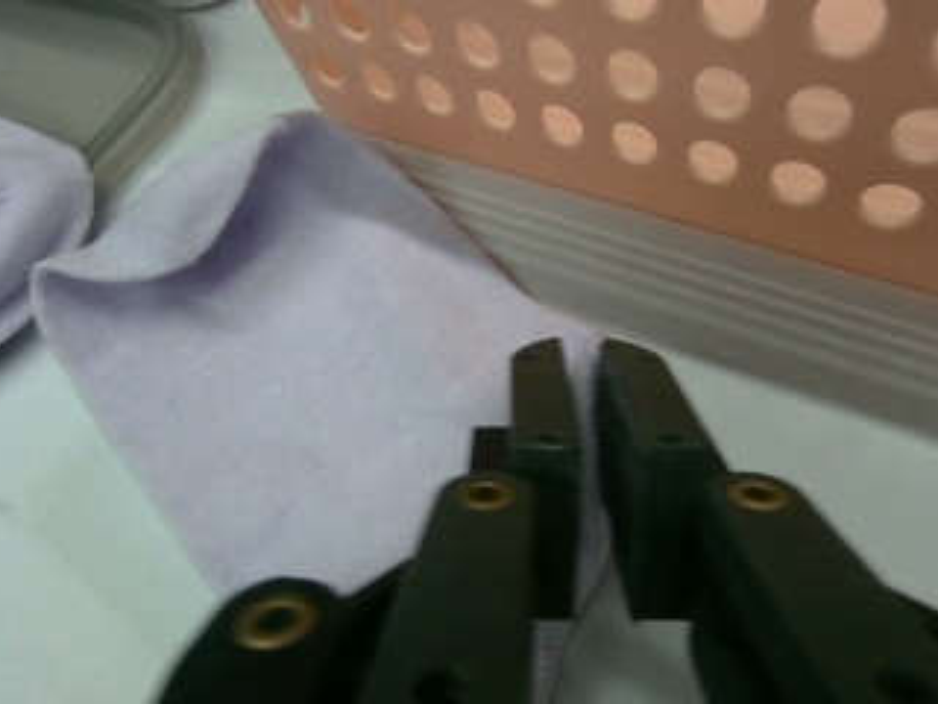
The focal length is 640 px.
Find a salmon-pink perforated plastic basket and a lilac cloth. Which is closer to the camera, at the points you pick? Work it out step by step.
Salmon-pink perforated plastic basket: at (895, 139), depth ≈ 9.3 cm
Lilac cloth: at (282, 324), depth ≈ 12.5 cm
Comparison: 9.3 < 12.5
Closer: salmon-pink perforated plastic basket
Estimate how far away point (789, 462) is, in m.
0.110
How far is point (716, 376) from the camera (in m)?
0.119
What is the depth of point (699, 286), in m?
0.128
